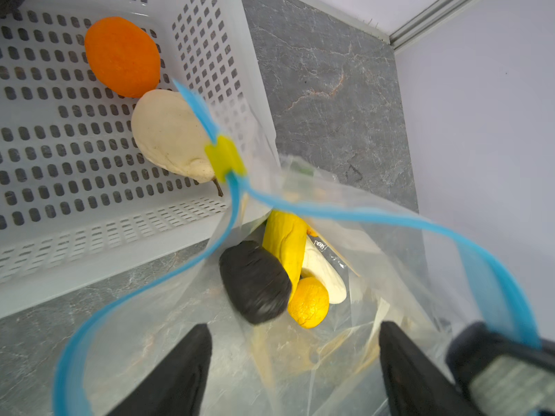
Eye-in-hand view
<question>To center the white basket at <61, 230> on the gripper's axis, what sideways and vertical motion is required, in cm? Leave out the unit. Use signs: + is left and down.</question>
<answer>[19.7, 2.2]</answer>
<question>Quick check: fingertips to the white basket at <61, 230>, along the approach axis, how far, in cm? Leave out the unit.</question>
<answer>11.3</answer>
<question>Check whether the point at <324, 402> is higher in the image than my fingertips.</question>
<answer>no</answer>
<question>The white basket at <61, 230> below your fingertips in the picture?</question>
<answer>no</answer>
